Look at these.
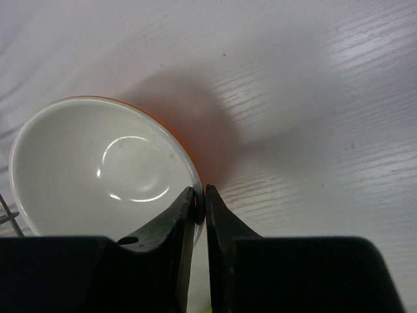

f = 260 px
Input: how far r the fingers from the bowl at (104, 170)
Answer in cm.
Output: About 8.5 cm from the bowl at (104, 170).
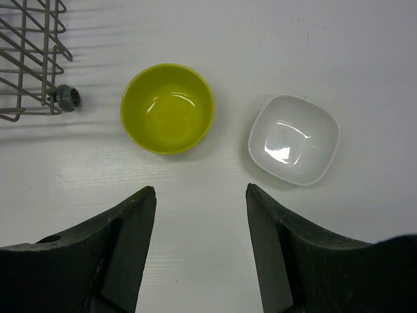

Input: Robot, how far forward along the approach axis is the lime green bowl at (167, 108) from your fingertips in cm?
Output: 19.6 cm.
